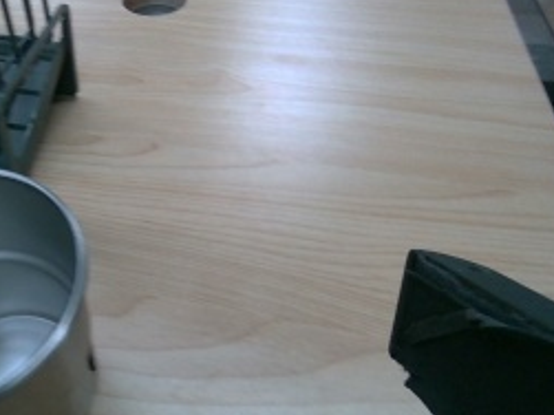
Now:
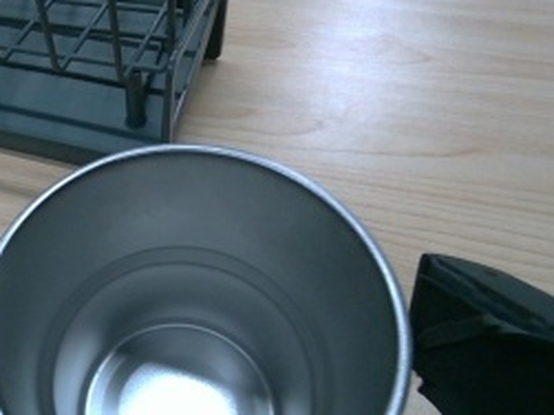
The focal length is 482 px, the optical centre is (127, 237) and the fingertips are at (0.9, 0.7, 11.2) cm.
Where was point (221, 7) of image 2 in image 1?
[69, 53]
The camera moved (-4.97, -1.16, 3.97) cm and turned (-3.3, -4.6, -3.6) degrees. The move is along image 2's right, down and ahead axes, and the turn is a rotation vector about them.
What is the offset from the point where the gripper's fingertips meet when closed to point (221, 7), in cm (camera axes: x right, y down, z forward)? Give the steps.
Match in image 1: (69, 53)
Lens distortion: small
Without the rotation = (69, 53) rotated by (3.3, 4.6, 3.6) degrees = (120, 19)
Shift in x = 120 - 221 = -101 px
Pixels from centre = 120 - 127 = -7 px
Depth = (focal length · move right - pixels from centre · move ahead) / shift = (482 · (-4.97) - (-7) · 3.97) / (-101) = (-2395.54 - (-27.79)) / (-101) = -2367.75 / (-101) = 23.4 cm
Right of the camera = (x - centre x) · depth / focal length = (221 - 127) · 23.4 / 482 = 4.6 cm
Down from the camera = (y - centre y) · depth / focal length = (7 - 237) · 23.4 / 482 = -11.2 cm
Offset = (right, down, depth) - fingertips = (4.6, -11.2, 23.4) - (0.9, 0.7, 11.2) = (3.7, -11.9, 12.2) cm
Between the fingers? no
